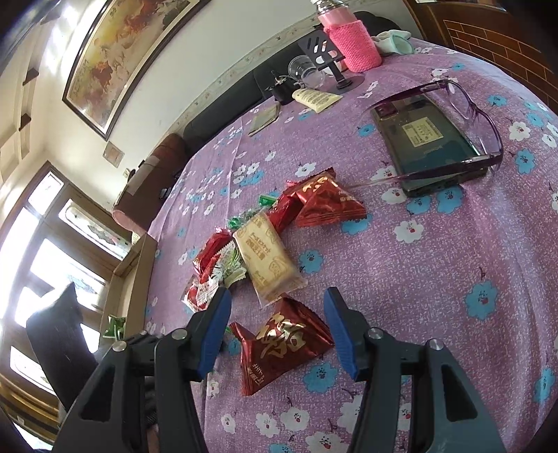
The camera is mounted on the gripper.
Q: in the picture how much farther away the spot at pixel (256, 248) is than the red foil triangle packet at pixel (281, 344)
Give it in centimetres.
A: 7.3
Q: The spot at pixel (145, 320) is how far from the camera in centimetres?
A: 30.3
Q: Looking at this photo, is the spot at pixel (112, 219) farther from the camera than the spot at pixel (251, 331)? (Y/N)
A: Y
Q: Distance, the spot at pixel (251, 331) to the red foil triangle packet at pixel (281, 344) in centimetres?
A: 5.6
Q: Along the viewing direction, how far away is the spot at pixel (213, 190) in centimetres?
A: 38.7
